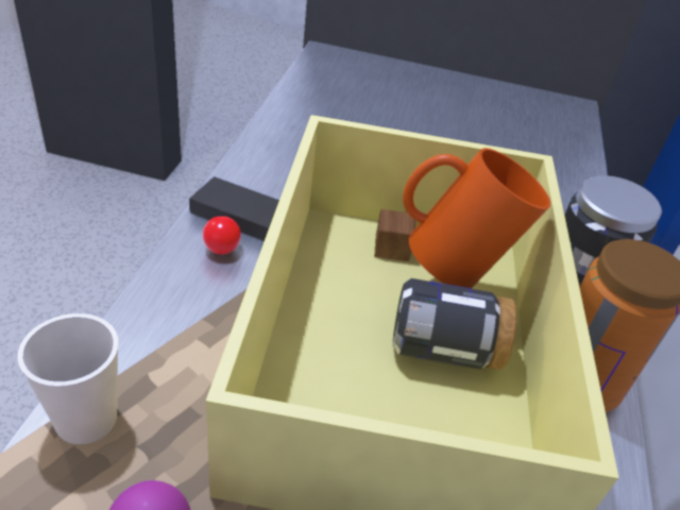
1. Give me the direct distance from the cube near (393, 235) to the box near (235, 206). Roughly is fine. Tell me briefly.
Roughly 18 cm.
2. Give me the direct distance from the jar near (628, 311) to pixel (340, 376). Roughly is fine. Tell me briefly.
Roughly 25 cm.
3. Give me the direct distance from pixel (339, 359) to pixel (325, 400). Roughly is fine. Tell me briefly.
Roughly 5 cm.
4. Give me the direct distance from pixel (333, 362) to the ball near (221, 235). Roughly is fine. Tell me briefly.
Roughly 18 cm.
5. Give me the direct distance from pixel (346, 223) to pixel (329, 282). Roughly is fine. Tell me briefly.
Roughly 10 cm.
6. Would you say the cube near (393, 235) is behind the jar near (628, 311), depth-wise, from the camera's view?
Yes
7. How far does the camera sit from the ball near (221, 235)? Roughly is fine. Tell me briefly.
That's 66 cm.
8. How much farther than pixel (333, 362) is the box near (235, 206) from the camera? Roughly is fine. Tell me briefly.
My estimate is 13 cm.
